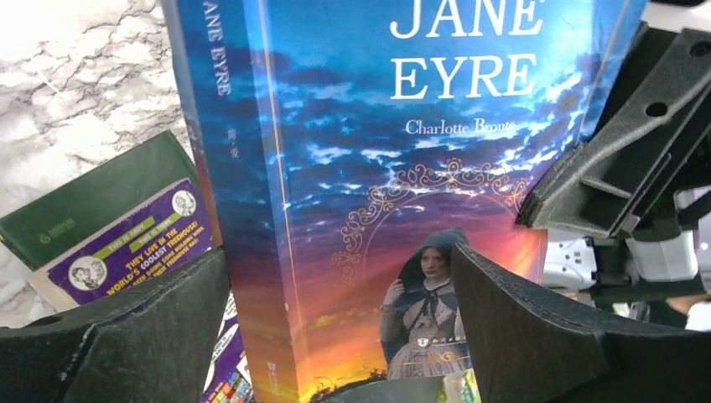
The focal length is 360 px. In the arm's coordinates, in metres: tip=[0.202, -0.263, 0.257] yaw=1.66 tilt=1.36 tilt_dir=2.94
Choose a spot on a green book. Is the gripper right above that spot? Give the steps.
Green book: pixel (45, 228)
Spot straight below the gripper: (341, 251)
Error right in the image ≈ -0.044 m
Error up in the image ≈ 0.038 m
Image right, in the arm's axes = (cos(yaw), sin(yaw)) = (cos(1.66), sin(1.66)) = (-0.089, 0.996)
Image up, in the arm's axes = (-sin(yaw), cos(yaw)) = (-0.996, -0.089)
Move = error right × image right + error up × image up = -0.044 × (-0.089, 0.996) + 0.038 × (-0.996, -0.089) = (-0.034, -0.047) m
New position = tip + move = (0.202, -0.263) + (-0.034, -0.047) = (0.168, -0.310) m
Distance to move = √((-0.034)² + (-0.047)²) = 0.058 m
Lined up (within 0.02 m)? 0.058 ≥ 0.02, so no
